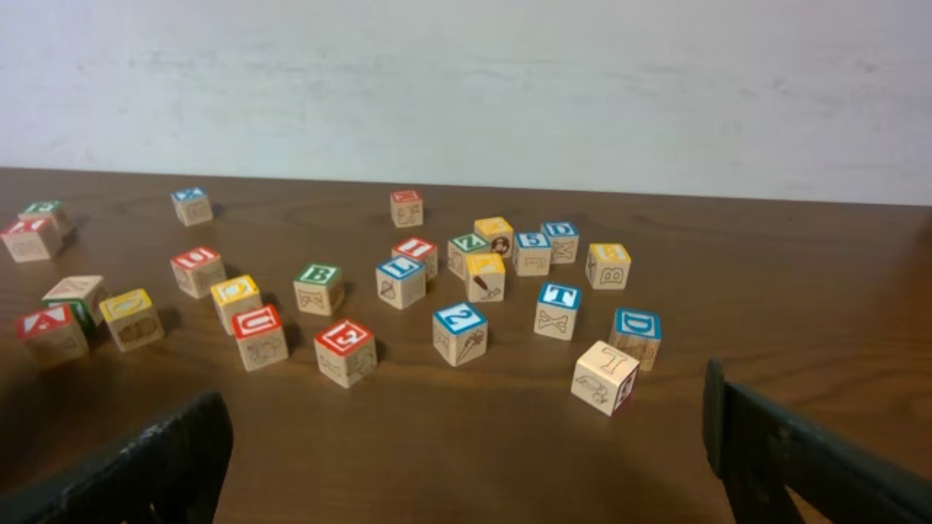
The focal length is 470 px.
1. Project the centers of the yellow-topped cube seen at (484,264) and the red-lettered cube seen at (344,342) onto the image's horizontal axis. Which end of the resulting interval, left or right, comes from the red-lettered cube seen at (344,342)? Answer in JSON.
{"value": "left"}
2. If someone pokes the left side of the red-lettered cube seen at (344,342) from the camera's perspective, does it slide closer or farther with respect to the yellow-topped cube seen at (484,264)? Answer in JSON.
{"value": "closer"}
